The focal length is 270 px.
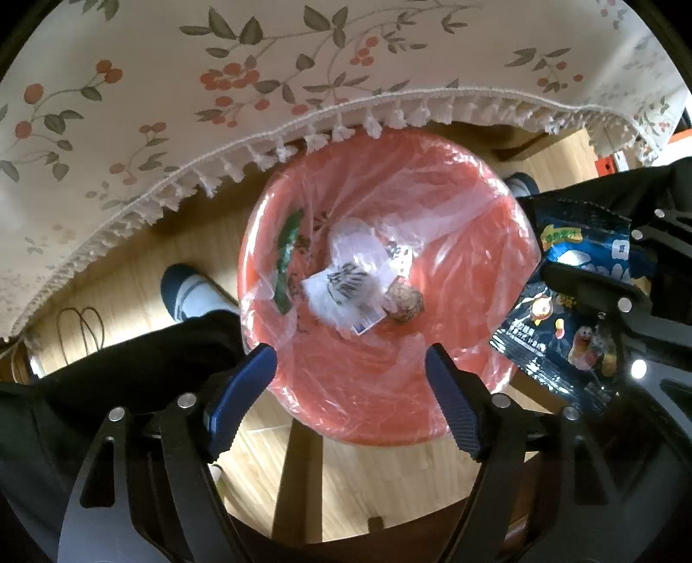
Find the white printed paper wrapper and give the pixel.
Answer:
(346, 286)

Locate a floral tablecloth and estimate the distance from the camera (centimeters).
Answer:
(303, 78), 11.1 centimeters

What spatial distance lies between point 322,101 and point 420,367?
0.302 meters

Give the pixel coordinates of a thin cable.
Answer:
(84, 321)

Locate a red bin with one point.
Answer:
(389,412)

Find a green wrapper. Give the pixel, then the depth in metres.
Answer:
[288,247], 0.271 metres

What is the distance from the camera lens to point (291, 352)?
0.255 m

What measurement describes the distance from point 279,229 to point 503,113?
235 mm

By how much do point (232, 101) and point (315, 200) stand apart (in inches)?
6.53

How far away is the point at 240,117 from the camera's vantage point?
125 millimetres

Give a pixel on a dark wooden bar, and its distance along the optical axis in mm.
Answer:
(299,477), 272 mm

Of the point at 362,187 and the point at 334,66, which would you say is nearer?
the point at 334,66

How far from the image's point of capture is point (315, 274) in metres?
0.405

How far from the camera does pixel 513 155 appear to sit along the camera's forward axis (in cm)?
46.8

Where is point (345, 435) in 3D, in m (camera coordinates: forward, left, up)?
(0.221, -0.002, -0.144)

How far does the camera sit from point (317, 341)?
354 mm

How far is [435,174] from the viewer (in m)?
0.254

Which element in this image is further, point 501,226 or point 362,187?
point 362,187

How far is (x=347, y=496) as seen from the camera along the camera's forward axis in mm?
518

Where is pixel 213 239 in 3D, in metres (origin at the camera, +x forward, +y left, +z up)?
(0.482, 0.260, 0.085)

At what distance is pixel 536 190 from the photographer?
1.538 feet

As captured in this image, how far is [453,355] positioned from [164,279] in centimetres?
52.0

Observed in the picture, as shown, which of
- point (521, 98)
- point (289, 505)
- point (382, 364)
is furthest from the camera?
point (382, 364)
